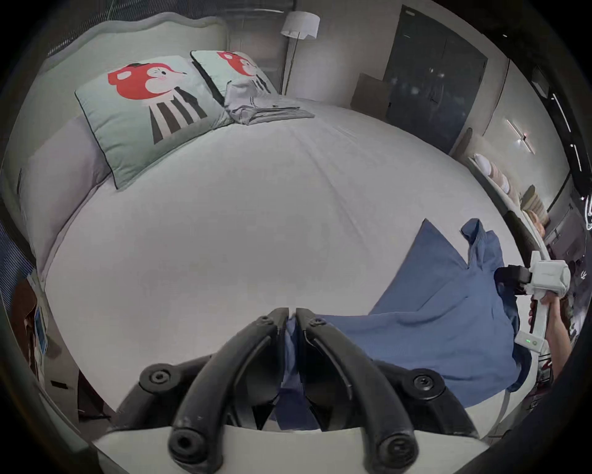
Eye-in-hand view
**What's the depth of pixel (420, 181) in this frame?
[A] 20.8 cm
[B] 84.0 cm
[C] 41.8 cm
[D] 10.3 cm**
[C]

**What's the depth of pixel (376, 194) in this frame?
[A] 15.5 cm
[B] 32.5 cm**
[B]

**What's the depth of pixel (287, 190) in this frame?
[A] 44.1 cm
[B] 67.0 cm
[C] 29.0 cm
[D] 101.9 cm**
[C]

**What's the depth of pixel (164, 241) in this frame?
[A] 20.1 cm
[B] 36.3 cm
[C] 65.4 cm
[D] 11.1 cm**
[A]

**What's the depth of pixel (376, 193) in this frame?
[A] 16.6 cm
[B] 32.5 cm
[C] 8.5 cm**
[B]

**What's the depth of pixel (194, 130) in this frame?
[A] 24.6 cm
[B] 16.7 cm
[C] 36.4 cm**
[C]

